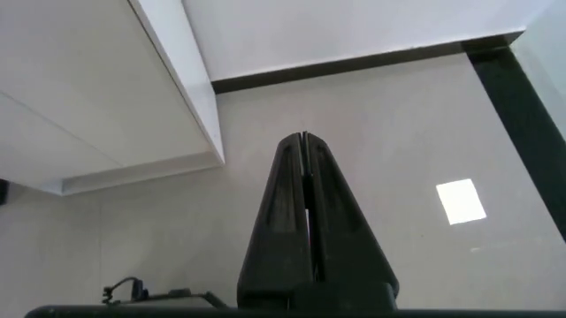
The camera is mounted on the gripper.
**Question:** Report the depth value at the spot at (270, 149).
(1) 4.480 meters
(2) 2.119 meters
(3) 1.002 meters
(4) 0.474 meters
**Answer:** 3

